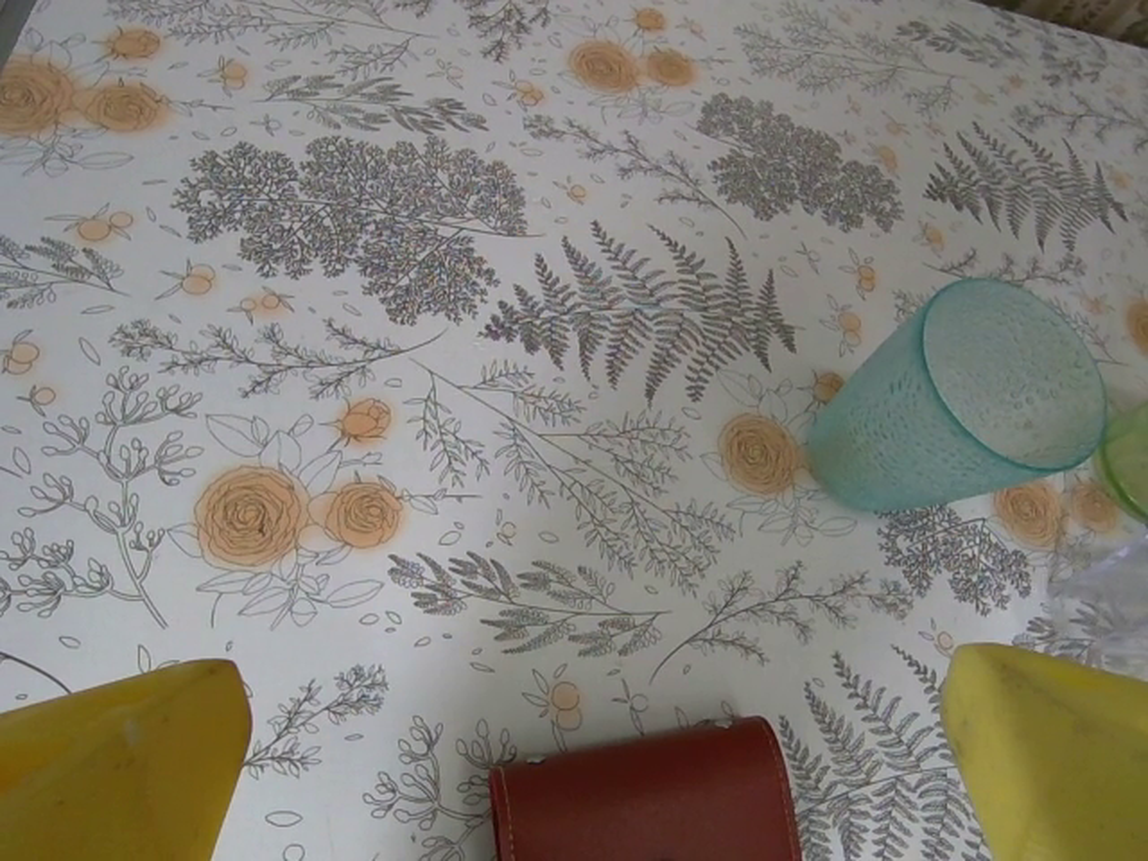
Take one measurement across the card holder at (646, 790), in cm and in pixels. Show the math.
True size ≈ 10.6 cm
Edge pixels: (490, 789), (790, 789)
Size in the image = 790 − 490 = 300 px
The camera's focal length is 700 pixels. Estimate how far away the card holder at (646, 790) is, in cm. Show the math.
Distance = focal length × true size / size in the image = 700 × 10.6 / 300 = 24.7 cm
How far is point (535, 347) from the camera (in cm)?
31.8
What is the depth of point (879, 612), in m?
0.308
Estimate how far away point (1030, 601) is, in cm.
32.8
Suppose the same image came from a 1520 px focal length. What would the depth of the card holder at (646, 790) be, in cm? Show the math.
Distance = focal length × true size / size in the image = 1520 × 10.6 / 300 = 53.7 cm
